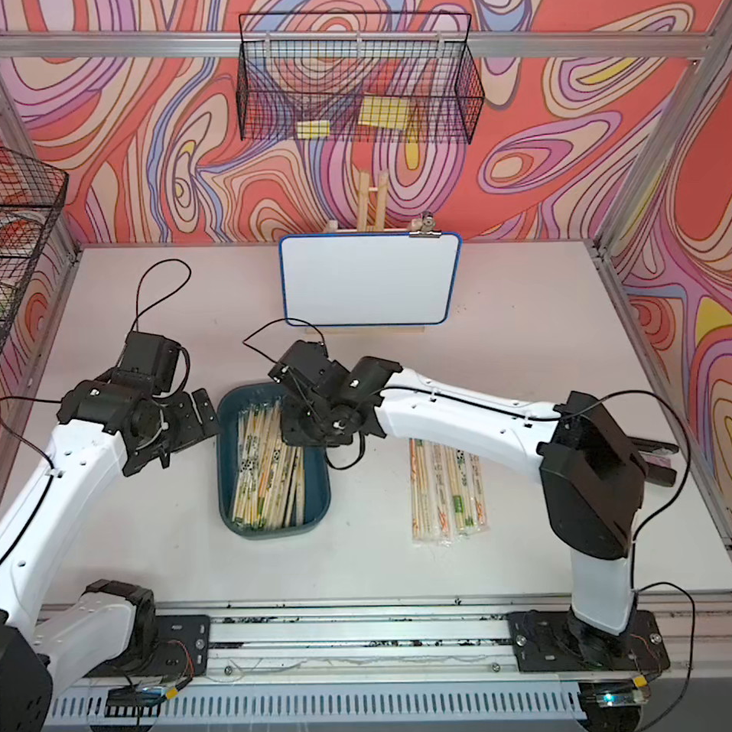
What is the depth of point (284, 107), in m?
1.026
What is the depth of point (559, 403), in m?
0.512
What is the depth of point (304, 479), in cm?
89.1
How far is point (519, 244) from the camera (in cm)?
127.0
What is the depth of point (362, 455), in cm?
70.9
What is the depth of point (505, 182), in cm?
115.5
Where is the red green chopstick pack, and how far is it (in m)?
(421, 458), 0.916 m
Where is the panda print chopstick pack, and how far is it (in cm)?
(467, 483), 89.3 cm
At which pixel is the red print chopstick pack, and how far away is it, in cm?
(481, 513), 86.1 cm
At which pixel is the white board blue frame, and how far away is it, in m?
(343, 279), 0.967 m
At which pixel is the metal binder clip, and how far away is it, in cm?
(424, 226), 88.6 cm
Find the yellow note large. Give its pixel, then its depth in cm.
(375, 111), 91.1 cm
